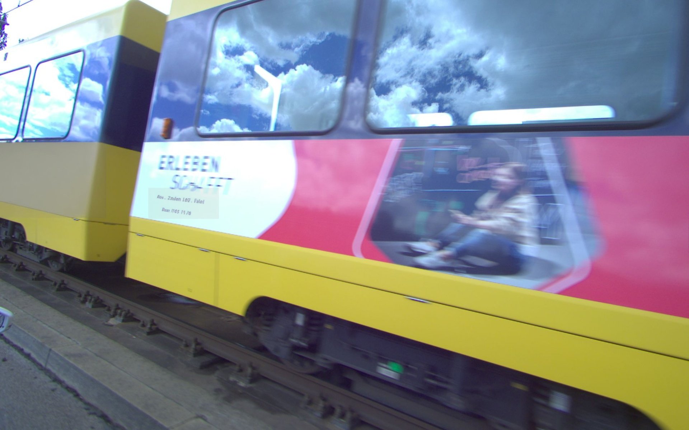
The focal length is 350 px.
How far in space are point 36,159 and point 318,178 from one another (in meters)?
4.59

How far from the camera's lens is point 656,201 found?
150cm

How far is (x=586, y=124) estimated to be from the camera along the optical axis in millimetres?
1597

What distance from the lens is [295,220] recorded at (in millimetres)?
2426

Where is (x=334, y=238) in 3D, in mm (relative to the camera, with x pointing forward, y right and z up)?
(2230, -69, -81)

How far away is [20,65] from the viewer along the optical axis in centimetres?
547

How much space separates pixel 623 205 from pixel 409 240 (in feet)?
3.16

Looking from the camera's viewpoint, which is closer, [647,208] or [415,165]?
[647,208]

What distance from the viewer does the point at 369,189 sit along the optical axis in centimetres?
213

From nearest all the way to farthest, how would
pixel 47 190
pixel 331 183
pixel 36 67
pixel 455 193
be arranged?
pixel 455 193 → pixel 331 183 → pixel 47 190 → pixel 36 67

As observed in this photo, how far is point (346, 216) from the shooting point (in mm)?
2222

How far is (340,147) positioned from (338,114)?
1.12 feet

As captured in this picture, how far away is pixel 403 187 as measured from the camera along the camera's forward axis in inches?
79.8

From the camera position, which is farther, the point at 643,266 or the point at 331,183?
the point at 331,183

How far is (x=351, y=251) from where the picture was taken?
214 cm

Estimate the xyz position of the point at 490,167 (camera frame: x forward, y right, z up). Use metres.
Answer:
(1.83, 0.74, 0.29)

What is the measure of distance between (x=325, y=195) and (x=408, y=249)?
0.67m

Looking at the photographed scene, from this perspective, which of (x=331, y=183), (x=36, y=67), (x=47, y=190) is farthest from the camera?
(x=36, y=67)

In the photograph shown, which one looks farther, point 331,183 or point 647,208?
point 331,183

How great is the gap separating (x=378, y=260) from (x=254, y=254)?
0.97 metres

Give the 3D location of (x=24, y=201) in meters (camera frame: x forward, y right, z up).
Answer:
(4.75, -4.32, 0.30)

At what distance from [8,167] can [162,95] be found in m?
3.69

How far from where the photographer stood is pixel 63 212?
4.17 meters
